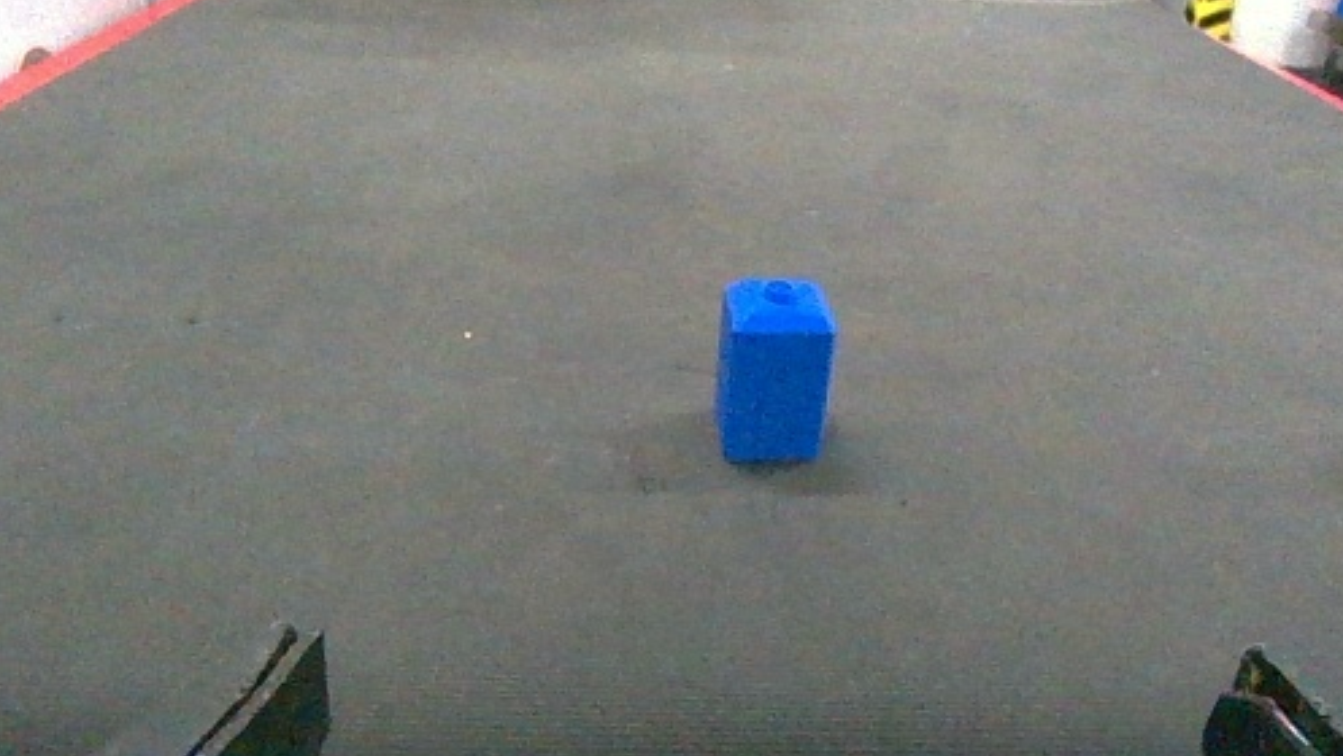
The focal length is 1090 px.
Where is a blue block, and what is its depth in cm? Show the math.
Location: (779, 322)
Endpoints: (769, 460), (782, 279)
Span in the image = √((782 − 769)² + (460 − 279)²) = 181 px
True span ≈ 8.3 cm
Distance from the camera = focal length × true span / span in the image = 1090 × 8.3 / 181 = 50.0 cm
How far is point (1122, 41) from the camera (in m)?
1.356
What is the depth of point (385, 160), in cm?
83.0
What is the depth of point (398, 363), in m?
0.566
